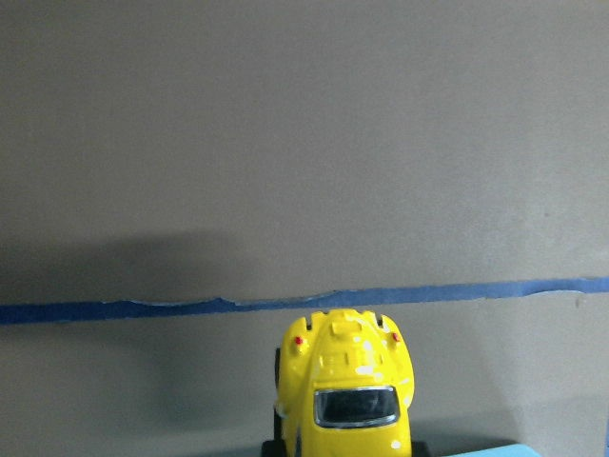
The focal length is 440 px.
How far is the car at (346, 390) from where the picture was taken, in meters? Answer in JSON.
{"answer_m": 0.125}
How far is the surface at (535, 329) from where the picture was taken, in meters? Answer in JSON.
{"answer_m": 0.271}
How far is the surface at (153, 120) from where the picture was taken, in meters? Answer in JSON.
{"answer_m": 0.216}
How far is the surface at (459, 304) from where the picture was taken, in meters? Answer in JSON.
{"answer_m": 0.259}
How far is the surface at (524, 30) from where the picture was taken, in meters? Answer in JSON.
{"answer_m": 0.243}
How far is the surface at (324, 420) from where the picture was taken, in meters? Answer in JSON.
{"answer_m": 0.123}
